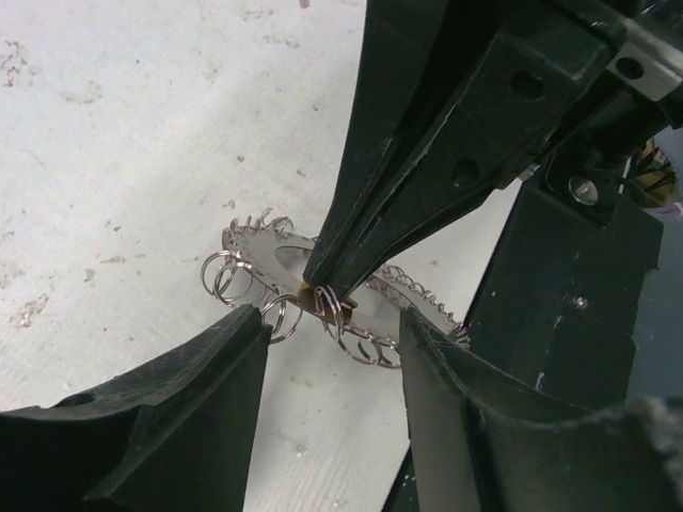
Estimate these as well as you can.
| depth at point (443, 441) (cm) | 7.6 |
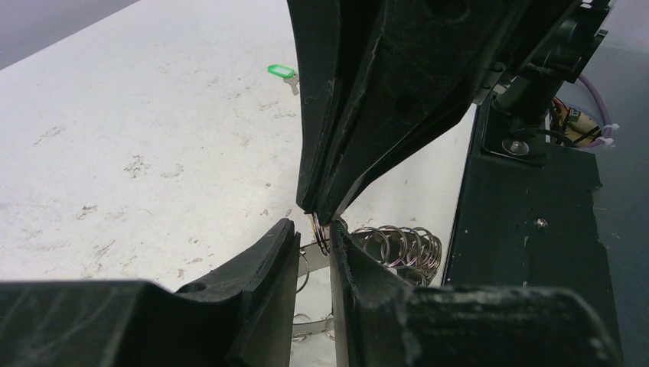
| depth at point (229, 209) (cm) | 34.0 |
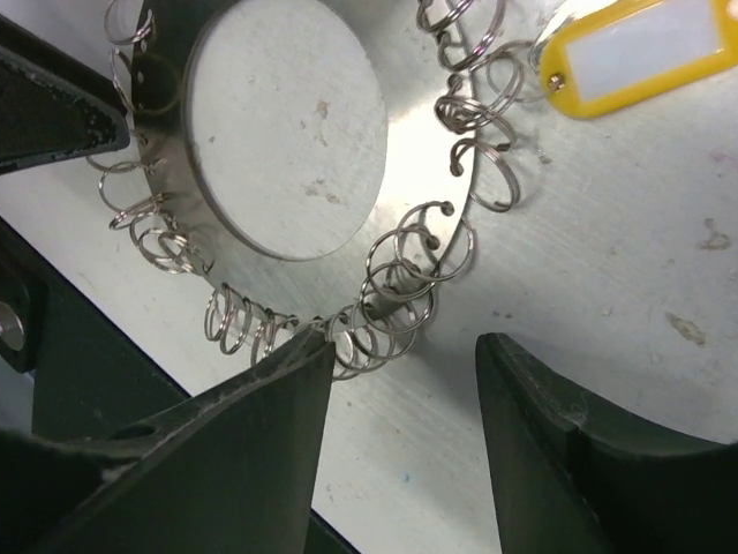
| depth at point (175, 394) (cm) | 24.9 |
